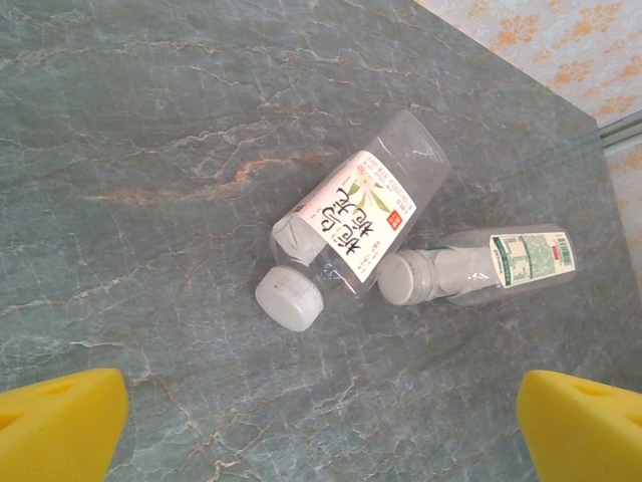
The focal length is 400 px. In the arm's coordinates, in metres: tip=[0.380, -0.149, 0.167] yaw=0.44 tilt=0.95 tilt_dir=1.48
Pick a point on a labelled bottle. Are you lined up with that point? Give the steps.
Labelled bottle: pixel (331, 241)
Spot straight below the gripper: (161, 380)
Error right in the image ≈ 0.079 m
Error up in the image ≈ 0.080 m
Image right, in the arm's axes = (cos(yaw), sin(yaw)) = (cos(0.44), sin(0.44)) = (0.905, 0.426)
Image up, in the arm's axes = (-sin(yaw), cos(yaw)) = (-0.426, 0.905)
Move = error right × image right + error up × image up = 0.079 × (0.905, 0.426) + 0.080 × (-0.426, 0.905) = (0.037, 0.106) m
Goal = tip + move = (0.380, -0.149) + (0.037, 0.106) = (0.417, -0.043) m
Distance to move = √(0.037² + 0.106²) = 0.112 m
Lined up (within 0.02 m)? 0.112 ≥ 0.02, so no
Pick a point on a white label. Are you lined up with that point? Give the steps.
White label: pixel (362, 210)
Spot straight below the gripper: (161, 380)
Error right in the image ≈ 0.103 m
Error up in the image ≈ 0.105 m
Image right, in the arm's axes = (cos(yaw), sin(yaw)) = (cos(0.44), sin(0.44)) = (0.905, 0.426)
Image up, in the arm's axes = (-sin(yaw), cos(yaw)) = (-0.426, 0.905)
Move = error right × image right + error up × image up = 0.103 × (0.905, 0.426) + 0.105 × (-0.426, 0.905) = (0.048, 0.139) m
Goal = tip + move = (0.380, -0.149) + (0.048, 0.139) = (0.428, -0.010) m
Distance to move = √(0.048² + 0.139²) = 0.147 m
Lined up (within 0.02 m)? 0.147 ≥ 0.02, so no
